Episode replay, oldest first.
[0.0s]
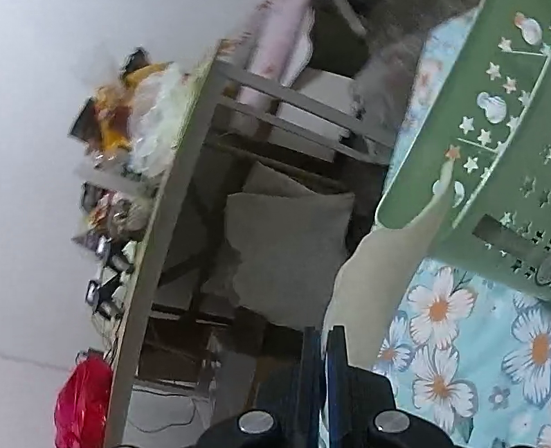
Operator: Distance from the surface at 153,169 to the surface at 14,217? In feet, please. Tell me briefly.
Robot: roughly 4.8 feet
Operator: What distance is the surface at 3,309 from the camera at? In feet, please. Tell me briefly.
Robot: Estimated at 6.6 feet.
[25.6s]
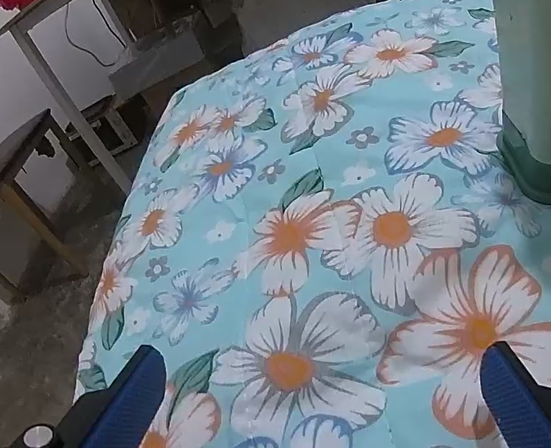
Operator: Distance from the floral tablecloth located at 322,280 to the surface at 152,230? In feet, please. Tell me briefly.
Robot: They're about 0.5 feet apart.
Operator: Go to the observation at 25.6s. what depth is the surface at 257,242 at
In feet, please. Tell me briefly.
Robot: It's 0.7 feet away.
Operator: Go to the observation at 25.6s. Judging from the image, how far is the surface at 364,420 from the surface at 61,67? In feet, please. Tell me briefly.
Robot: Best guess: 6.7 feet.
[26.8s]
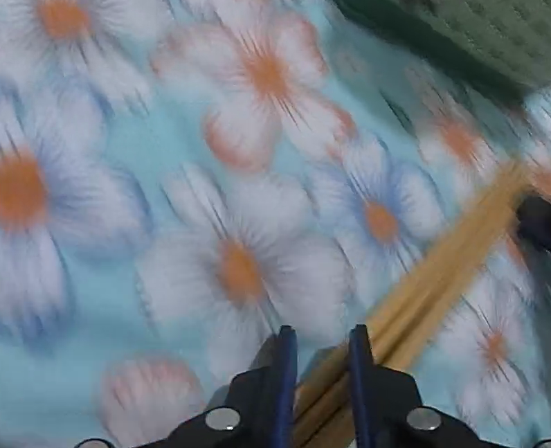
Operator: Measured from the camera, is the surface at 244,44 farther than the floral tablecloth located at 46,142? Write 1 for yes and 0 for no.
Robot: 1
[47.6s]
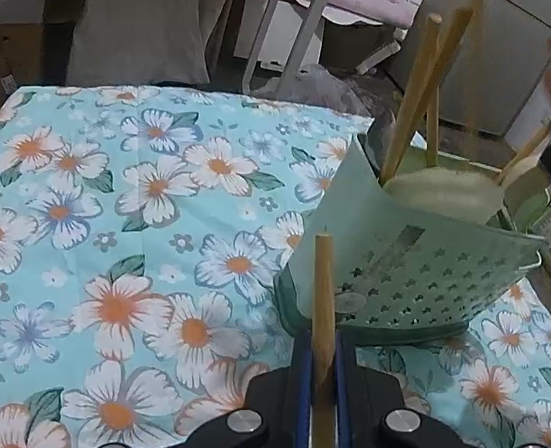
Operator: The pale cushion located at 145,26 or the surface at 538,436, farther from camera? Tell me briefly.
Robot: The pale cushion located at 145,26 is more distant.
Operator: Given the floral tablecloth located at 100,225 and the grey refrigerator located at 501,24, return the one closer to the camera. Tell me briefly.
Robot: The floral tablecloth is in front.
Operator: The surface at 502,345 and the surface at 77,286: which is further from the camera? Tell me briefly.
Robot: Farther: the surface at 502,345
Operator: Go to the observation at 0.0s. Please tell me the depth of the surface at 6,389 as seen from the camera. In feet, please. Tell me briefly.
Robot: The surface at 6,389 sits about 6.0 feet away.
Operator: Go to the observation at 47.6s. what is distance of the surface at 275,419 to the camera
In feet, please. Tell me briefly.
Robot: Approximately 0.3 feet.
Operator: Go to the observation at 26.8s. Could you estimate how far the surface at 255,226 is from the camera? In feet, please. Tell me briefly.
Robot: About 0.4 feet.
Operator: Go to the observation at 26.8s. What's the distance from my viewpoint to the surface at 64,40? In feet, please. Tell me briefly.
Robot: It's about 0.4 feet away.
